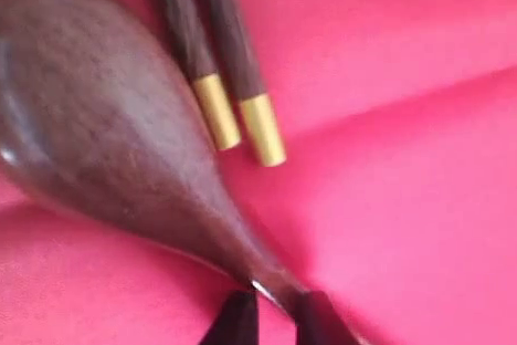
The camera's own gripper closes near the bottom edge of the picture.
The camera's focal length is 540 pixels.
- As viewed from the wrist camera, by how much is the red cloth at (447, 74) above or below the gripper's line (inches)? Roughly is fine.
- Up by 2 inches.
